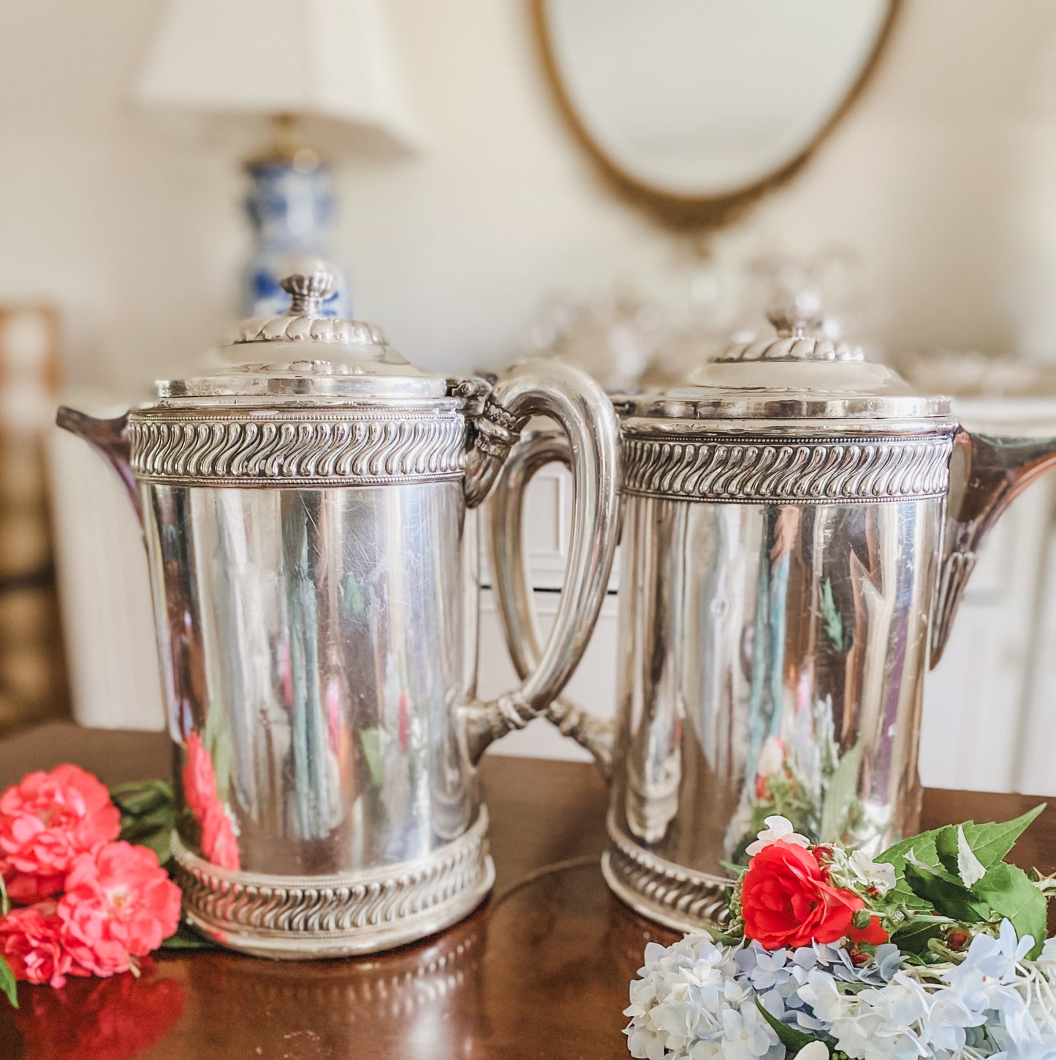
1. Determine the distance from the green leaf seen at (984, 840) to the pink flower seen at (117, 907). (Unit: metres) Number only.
0.278
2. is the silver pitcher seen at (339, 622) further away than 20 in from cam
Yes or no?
No
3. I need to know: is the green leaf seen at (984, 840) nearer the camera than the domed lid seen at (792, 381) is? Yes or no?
Yes
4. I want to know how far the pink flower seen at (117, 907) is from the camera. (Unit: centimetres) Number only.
43.6
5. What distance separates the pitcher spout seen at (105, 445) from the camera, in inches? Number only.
19.5
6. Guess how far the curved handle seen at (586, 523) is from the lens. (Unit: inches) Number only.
17.9
